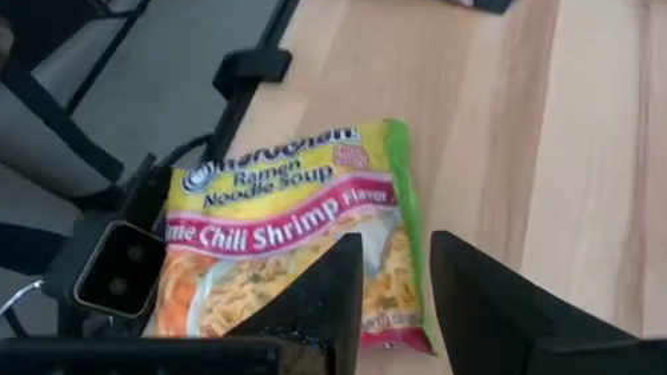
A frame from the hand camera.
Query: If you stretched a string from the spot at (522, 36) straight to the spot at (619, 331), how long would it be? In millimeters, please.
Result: They're about 227 millimetres apart.
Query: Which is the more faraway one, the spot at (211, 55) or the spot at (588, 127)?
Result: I think the spot at (211, 55).
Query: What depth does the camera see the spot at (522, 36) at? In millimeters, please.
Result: It's 246 millimetres away.
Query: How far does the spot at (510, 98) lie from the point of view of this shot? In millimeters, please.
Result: Approximately 231 millimetres.
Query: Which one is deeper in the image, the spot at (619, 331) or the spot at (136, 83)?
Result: The more distant is the spot at (136, 83).
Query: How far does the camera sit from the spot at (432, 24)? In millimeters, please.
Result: 274 millimetres from the camera.
